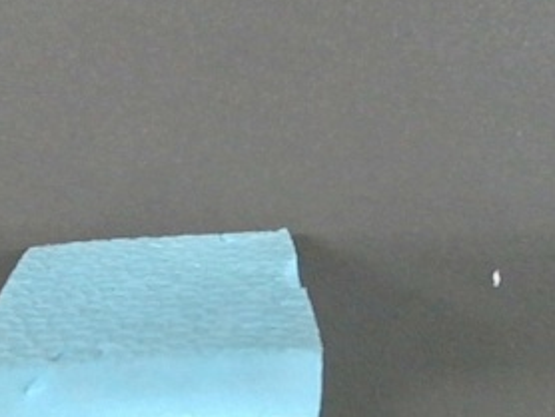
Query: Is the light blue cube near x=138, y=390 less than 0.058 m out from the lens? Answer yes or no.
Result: No
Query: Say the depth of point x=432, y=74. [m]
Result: 0.177 m
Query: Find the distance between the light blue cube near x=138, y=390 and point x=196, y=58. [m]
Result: 0.086 m
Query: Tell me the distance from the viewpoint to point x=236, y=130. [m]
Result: 0.178 m
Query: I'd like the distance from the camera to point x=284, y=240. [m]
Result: 0.176 m
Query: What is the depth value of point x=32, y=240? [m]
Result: 0.180 m
